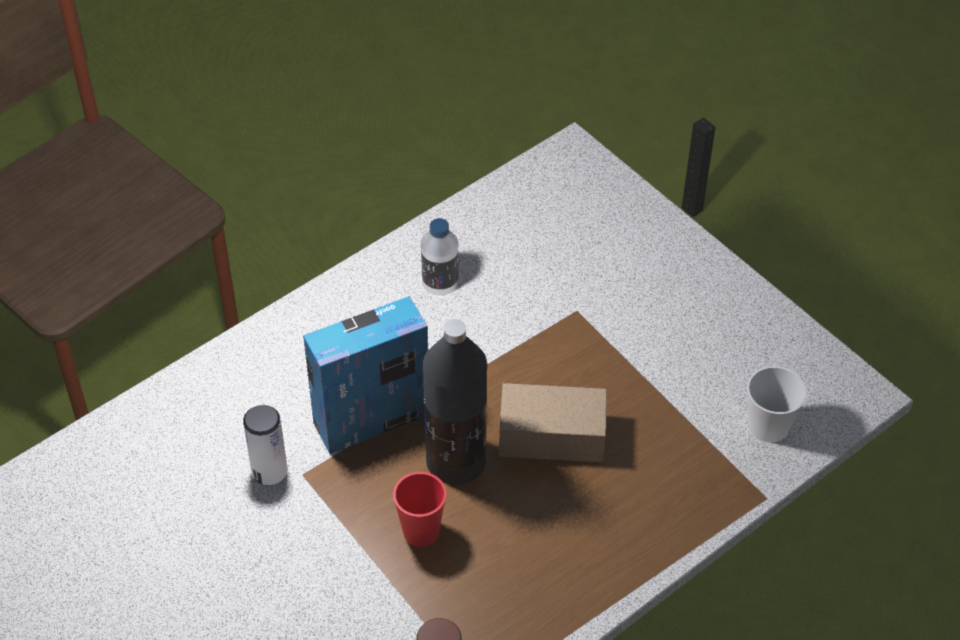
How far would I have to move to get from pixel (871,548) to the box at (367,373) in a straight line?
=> ~1.4 m
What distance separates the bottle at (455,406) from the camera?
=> ~2.4 m
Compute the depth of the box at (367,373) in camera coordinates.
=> ~2.5 m
